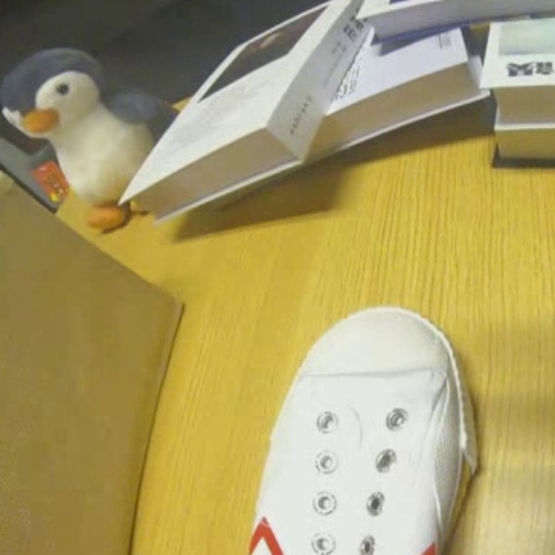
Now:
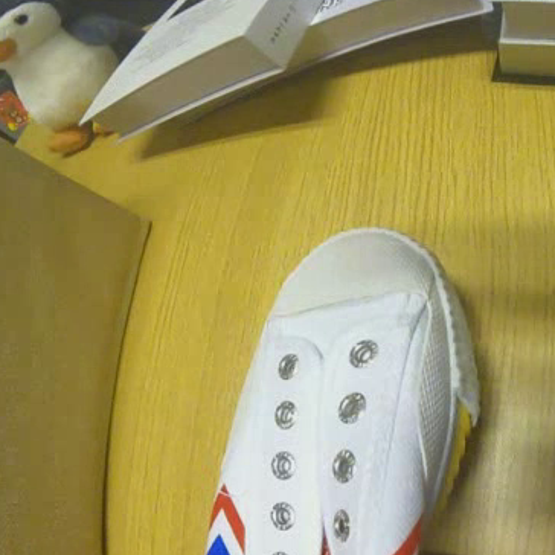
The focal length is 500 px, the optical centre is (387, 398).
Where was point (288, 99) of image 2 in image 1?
[308, 189]
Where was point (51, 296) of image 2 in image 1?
[90, 363]
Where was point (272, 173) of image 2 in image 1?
[294, 259]
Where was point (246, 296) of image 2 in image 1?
[269, 373]
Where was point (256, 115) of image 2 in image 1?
[280, 204]
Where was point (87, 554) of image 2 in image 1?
out of view
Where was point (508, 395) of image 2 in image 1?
[503, 463]
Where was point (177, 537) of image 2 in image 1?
out of view
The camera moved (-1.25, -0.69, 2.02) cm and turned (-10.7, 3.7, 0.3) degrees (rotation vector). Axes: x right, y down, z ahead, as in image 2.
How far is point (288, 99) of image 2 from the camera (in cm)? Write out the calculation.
Match in image 1: (308, 189)
Lens distortion: too large to triangulate
Depth by eye ≈ 27.4 cm
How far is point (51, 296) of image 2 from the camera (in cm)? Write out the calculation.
Match in image 1: (90, 363)
Lens distortion: too large to triangulate
Depth by eye ≈ 21.7 cm
